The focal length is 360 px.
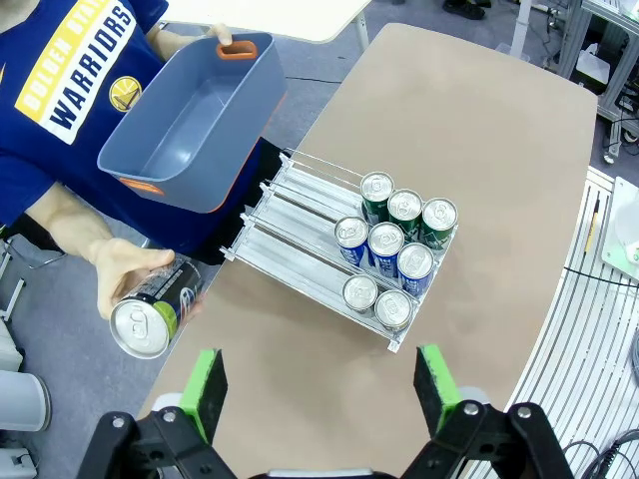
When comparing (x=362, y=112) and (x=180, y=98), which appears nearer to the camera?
(x=180, y=98)

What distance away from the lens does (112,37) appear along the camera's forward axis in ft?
1.536

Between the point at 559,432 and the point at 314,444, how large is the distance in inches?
20.45

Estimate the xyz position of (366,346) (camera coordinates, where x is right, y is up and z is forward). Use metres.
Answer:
(0.078, -0.180, 0.598)

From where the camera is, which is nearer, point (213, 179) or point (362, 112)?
point (213, 179)

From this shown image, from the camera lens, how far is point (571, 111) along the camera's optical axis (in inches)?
25.61

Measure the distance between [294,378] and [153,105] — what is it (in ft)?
1.738

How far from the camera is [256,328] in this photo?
64.9 centimetres

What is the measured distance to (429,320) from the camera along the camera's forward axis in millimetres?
588

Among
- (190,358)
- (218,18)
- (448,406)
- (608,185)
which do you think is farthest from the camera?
(218,18)

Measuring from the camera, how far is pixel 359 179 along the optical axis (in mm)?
703

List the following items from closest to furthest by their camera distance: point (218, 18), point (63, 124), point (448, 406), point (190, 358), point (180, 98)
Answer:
1. point (448, 406)
2. point (63, 124)
3. point (180, 98)
4. point (190, 358)
5. point (218, 18)

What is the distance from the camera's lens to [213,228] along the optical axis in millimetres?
877

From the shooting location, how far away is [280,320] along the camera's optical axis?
2.115 feet

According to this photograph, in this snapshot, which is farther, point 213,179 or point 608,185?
point 608,185

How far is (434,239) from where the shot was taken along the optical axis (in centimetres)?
52.7

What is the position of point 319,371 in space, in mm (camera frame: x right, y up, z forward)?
(-4, -226, 600)

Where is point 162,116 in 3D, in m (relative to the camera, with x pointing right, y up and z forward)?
(-0.272, 0.215, 0.547)

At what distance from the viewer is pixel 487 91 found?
27.98 inches

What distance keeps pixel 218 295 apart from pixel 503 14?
259.7cm

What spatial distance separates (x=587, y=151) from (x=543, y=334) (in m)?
0.410

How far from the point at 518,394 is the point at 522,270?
0.268 m

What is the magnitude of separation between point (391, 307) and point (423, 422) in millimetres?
228
